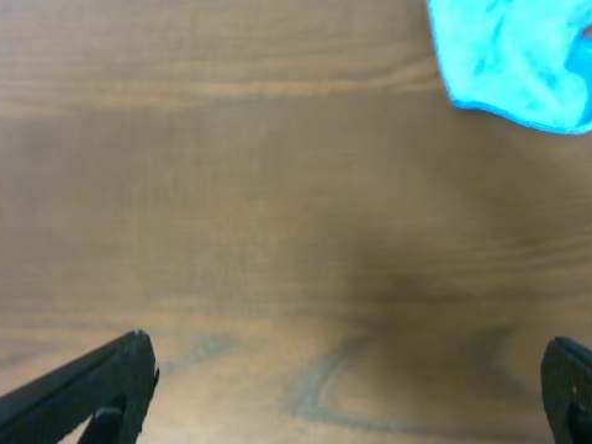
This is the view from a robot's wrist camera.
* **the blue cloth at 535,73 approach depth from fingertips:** 0.235 metres
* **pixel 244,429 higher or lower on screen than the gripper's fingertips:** lower
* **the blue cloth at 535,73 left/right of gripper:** right
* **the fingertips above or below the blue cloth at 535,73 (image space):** below
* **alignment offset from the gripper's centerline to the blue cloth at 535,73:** 0.137 metres to the right, 0.049 metres up
